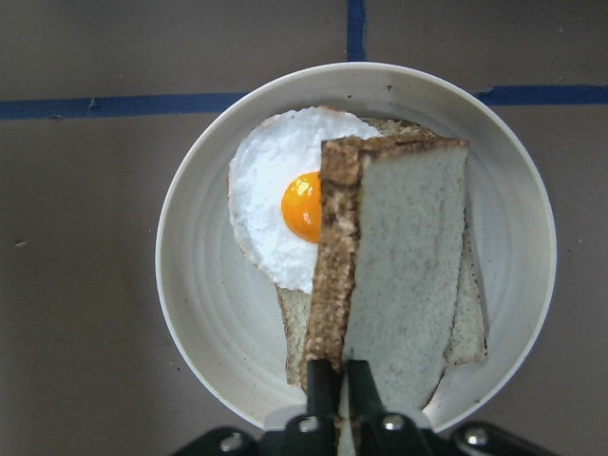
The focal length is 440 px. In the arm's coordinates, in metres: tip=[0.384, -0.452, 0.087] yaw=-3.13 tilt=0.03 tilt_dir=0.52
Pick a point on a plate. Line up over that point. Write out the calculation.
Plate: pixel (218, 301)
Going straight down, the gripper lands at: (331, 308)
Offset right in the image ~ -0.062 m
Offset up in the image ~ 0.009 m
Image right, in the arm's axes = (cos(yaw), sin(yaw)) = (cos(-3.13), sin(-3.13)) = (-1.000, -0.012)
Image up, in the arm's axes = (-sin(yaw), cos(yaw)) = (0.012, -1.000)
Move = offset right * image right + offset up * image up = -0.062 * (-1.000, -0.012) + 0.009 * (0.012, -1.000) = (0.062, -0.008) m
Goal = tip + move = (0.384, -0.452) + (0.062, -0.008) = (0.446, -0.460) m
Length of the move = sqrt(0.062**2 + (-0.008)**2) = 0.063 m
Lined up to begin with (within 0.02 m)? 0.063 >= 0.02, so no
